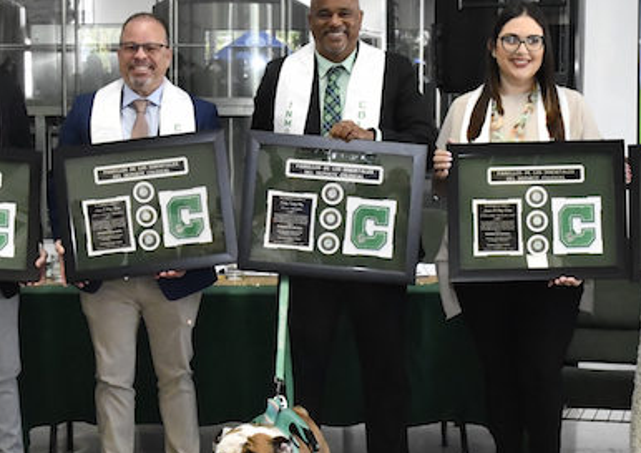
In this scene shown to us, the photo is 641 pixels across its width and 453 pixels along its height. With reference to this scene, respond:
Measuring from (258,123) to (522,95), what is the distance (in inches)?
33.6

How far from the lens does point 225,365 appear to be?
13.6 feet

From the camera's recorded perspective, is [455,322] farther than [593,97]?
No

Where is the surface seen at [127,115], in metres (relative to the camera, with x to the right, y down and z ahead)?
(-0.63, -0.36, 3.74)

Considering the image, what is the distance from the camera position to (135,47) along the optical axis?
365 cm

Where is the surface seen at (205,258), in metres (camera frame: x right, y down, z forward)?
(-0.36, 0.10, 3.54)

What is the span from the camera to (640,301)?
4356mm

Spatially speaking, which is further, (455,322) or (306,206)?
(455,322)

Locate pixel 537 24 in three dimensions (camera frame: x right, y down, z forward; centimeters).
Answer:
(65, -61, 346)

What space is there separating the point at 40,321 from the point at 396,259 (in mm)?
1383

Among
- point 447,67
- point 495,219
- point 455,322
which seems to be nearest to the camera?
point 495,219

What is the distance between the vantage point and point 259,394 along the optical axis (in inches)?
164

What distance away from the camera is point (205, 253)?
11.6 ft

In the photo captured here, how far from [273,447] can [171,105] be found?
4.43 feet

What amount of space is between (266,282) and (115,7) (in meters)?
10.2

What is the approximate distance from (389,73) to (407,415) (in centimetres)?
112

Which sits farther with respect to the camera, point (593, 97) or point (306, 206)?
point (593, 97)

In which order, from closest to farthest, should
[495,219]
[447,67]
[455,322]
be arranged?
1. [495,219]
2. [455,322]
3. [447,67]

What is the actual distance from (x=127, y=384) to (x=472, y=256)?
3.97 feet

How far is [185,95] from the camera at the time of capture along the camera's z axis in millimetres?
3741

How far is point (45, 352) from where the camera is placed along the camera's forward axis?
411 cm

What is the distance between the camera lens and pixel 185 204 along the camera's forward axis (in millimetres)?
3559

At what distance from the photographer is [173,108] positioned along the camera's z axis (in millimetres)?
3718
